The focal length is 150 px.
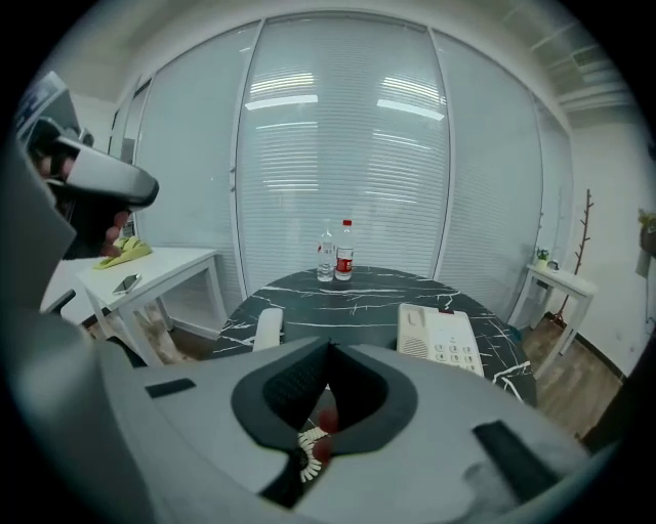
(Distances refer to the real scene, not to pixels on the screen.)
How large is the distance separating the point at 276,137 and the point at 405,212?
0.726m

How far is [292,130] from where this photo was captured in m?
0.596

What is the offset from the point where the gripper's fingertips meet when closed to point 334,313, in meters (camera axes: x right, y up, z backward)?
(0.023, -0.091, -0.285)

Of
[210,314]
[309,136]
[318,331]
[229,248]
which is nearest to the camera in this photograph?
[318,331]

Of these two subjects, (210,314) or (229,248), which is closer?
(229,248)

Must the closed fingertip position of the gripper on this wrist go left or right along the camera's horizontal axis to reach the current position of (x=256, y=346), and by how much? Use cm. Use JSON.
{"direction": "left", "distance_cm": 12.2}

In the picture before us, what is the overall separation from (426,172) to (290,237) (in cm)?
76.0

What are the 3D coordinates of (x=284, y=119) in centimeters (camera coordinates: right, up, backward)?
(-21.2, 67.1, -57.5)

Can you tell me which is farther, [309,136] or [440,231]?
[440,231]

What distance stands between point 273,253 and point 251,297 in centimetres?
38.7

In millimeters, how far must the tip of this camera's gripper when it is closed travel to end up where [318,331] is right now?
247

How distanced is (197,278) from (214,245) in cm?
30.6

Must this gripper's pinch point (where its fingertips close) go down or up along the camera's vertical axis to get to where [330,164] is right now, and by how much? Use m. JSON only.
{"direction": "up", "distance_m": 0.490}

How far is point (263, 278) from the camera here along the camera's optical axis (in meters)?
0.840

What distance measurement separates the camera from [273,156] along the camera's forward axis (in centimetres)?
63.8

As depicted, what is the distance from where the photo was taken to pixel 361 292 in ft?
1.656

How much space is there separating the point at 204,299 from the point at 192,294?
12.3 centimetres

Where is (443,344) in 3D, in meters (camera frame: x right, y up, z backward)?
(0.205, -0.153, -0.217)

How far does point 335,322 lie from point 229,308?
89.4 centimetres

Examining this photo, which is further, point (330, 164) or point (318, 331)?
point (330, 164)

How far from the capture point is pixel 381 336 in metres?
0.315

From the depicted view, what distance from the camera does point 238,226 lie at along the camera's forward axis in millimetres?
735

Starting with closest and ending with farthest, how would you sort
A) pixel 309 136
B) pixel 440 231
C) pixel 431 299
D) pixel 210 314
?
pixel 431 299 < pixel 309 136 < pixel 440 231 < pixel 210 314

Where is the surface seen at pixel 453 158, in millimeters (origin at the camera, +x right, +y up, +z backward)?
(629, 508, -566)

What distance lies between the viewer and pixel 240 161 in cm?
64.3

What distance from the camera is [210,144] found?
0.597 metres

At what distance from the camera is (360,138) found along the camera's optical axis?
599mm
